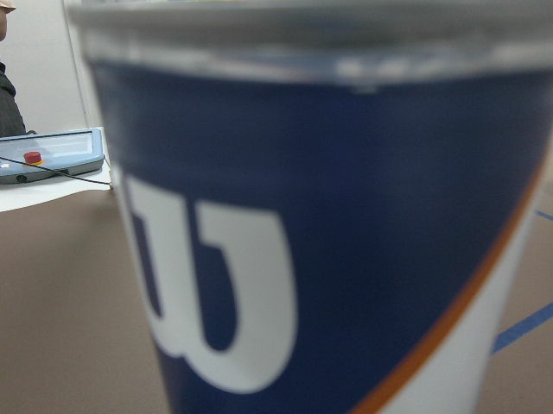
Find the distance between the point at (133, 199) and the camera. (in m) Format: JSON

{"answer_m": 0.220}

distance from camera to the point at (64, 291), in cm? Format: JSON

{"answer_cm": 33.9}

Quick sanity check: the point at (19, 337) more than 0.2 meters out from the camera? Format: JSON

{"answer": true}

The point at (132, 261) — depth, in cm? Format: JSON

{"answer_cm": 37.8}

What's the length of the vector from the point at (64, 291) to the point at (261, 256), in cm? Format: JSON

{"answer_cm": 25.8}

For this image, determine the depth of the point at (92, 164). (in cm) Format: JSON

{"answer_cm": 81.7}

